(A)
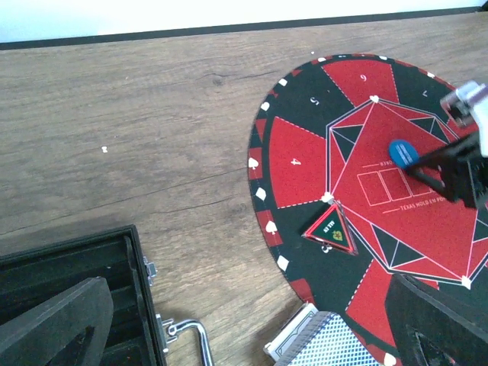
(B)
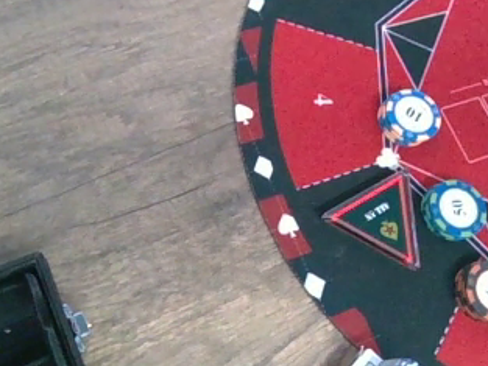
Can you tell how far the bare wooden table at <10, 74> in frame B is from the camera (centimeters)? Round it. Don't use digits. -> Forty-one centimetres
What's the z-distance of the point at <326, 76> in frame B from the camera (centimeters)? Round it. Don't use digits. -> Forty-four centimetres
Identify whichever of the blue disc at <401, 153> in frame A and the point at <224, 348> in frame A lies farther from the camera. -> The blue disc at <401, 153> in frame A
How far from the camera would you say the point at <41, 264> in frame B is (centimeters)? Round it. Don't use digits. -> Thirty-four centimetres
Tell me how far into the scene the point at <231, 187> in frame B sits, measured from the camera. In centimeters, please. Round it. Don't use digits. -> Forty centimetres
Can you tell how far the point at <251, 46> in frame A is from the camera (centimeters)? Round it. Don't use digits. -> Forty-six centimetres
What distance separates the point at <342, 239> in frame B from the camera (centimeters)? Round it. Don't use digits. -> Thirty-nine centimetres
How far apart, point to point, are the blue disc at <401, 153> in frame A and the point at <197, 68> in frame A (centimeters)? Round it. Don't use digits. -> Thirty-two centimetres
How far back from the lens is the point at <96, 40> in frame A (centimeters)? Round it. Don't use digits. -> Forty-one centimetres
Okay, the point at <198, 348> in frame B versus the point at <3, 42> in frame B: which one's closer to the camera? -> The point at <198, 348> in frame B
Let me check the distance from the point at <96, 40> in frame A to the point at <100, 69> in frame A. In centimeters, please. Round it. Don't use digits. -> Six centimetres
